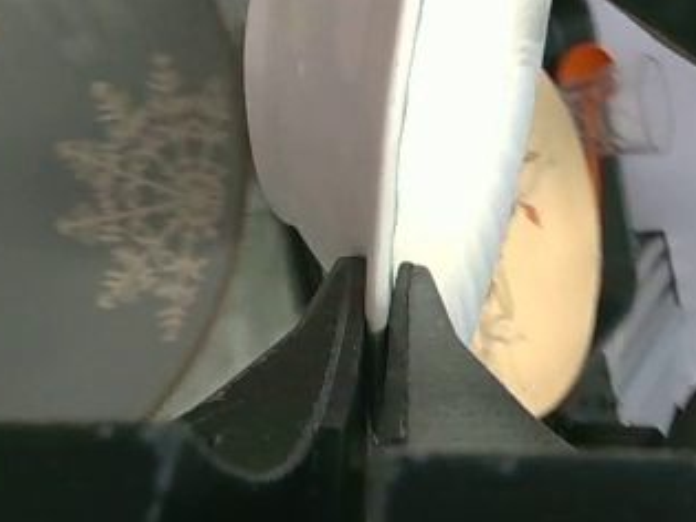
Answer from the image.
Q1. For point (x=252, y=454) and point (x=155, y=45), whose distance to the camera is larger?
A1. Point (x=155, y=45)

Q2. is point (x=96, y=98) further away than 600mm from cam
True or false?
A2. False

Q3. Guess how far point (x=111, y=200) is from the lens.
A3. 281mm

